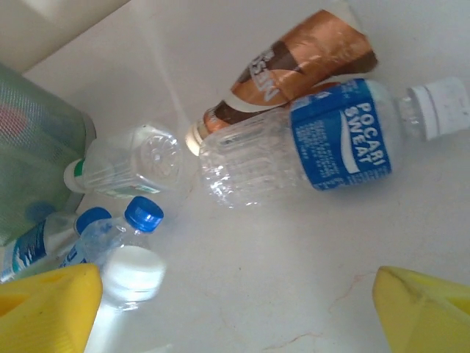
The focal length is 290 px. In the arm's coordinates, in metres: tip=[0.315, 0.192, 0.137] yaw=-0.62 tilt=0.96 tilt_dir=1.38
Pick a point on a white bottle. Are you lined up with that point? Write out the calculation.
White bottle: at (348, 130)
Where the gripper would land if lowered straight down: (330, 284)
Error right in the picture ≈ 0.033 m
Error up in the picture ≈ 0.078 m
Picture right, in the arm's axes = (cos(yaw), sin(yaw)) = (cos(-0.62), sin(-0.62)) = (0.814, -0.581)
Picture up, in the arm's axes = (-sin(yaw), cos(yaw)) = (0.581, 0.814)
Move = error right × picture right + error up × picture up = 0.033 × (0.814, -0.581) + 0.078 × (0.581, 0.814) = (0.072, 0.044) m
Goal = tip + move = (0.315, 0.192) + (0.072, 0.044) = (0.387, 0.236) m
Distance to move = √(0.072² + 0.044²) = 0.084 m
Lined up (within 0.02 m)? 0.084 ≥ 0.02, so no
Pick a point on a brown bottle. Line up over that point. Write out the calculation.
Brown bottle: at (327, 47)
Where the gripper would land if lowered straight down: (330, 284)
Error right in the picture ≈ 0.029 m
Error up in the picture ≈ 0.141 m
Picture right, in the arm's axes = (cos(yaw), sin(yaw)) = (cos(-0.62), sin(-0.62)) = (0.814, -0.581)
Picture up, in the arm's axes = (-sin(yaw), cos(yaw)) = (0.581, 0.814)
Move = error right × picture right + error up × picture up = 0.029 × (0.814, -0.581) + 0.141 × (0.581, 0.814) = (0.106, 0.098) m
Goal = tip + move = (0.315, 0.192) + (0.106, 0.098) = (0.421, 0.290) m
Distance to move = √(0.106² + 0.098²) = 0.144 m
Lined up before moving (within 0.02 m)? 0.144 ≥ 0.02, so no
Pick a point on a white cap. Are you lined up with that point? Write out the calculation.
White cap: at (443, 101)
Where the gripper would land if lowered straight down: (330, 284)
Error right in the picture ≈ 0.081 m
Error up in the picture ≈ 0.090 m
Picture right, in the arm's axes = (cos(yaw), sin(yaw)) = (cos(-0.62), sin(-0.62)) = (0.814, -0.581)
Picture up, in the arm's axes = (-sin(yaw), cos(yaw)) = (0.581, 0.814)
Move = error right × picture right + error up × picture up = 0.081 × (0.814, -0.581) + 0.090 × (0.581, 0.814) = (0.118, 0.026) m
Goal = tip + move = (0.315, 0.192) + (0.118, 0.026) = (0.433, 0.218) m
Distance to move = √(0.118² + 0.026²) = 0.121 m
Lined up (within 0.02 m)? 0.121 ≥ 0.02, so no
